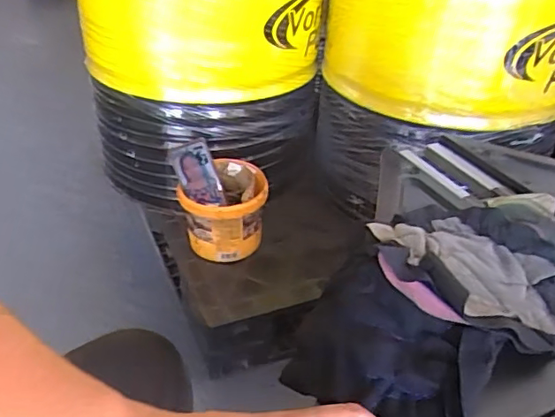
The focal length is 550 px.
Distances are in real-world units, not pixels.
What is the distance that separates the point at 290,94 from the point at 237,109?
0.437 ft

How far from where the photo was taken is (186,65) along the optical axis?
1.110 metres

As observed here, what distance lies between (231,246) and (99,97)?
46.2 cm

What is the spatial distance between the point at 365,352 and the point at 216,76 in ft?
2.926

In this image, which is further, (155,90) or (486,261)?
(155,90)

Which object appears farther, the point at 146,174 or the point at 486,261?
the point at 146,174

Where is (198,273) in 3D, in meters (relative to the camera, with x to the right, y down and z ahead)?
(-0.168, 0.138, 1.168)

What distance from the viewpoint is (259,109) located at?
119.1cm

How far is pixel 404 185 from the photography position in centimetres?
54.0

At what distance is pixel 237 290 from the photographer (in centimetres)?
113.6

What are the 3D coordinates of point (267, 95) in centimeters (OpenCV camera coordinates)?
(-2.2, -24.4, 119.0)

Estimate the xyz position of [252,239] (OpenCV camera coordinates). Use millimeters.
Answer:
(-53, 67, 1168)

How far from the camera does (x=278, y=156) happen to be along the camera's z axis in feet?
4.179

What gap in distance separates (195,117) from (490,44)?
1.970 ft

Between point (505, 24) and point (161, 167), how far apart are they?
29.83 inches

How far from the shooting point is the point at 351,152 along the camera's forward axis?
1235mm

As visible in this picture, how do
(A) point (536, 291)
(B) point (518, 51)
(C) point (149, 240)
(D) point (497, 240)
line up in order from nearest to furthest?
1. (A) point (536, 291)
2. (D) point (497, 240)
3. (B) point (518, 51)
4. (C) point (149, 240)

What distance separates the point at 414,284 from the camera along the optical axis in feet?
1.208

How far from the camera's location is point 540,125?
3.799ft

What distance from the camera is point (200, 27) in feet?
3.517

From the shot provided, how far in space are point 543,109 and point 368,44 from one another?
387 mm

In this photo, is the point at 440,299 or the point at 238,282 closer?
the point at 440,299

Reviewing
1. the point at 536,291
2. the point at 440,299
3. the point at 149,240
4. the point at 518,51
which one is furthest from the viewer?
the point at 149,240
